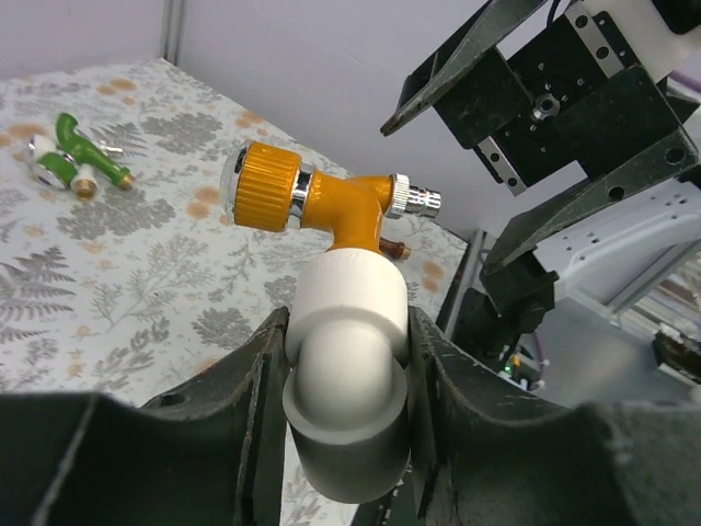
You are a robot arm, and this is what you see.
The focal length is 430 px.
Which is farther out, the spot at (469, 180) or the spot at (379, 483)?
It's the spot at (469, 180).
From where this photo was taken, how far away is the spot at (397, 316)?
0.119m.
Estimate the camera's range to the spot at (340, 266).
That's 0.129m.
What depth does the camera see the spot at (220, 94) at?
Estimated at 0.831m.
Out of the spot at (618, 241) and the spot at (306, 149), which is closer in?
That's the spot at (618, 241).
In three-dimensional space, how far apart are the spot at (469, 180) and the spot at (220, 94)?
Looks like 0.505m.
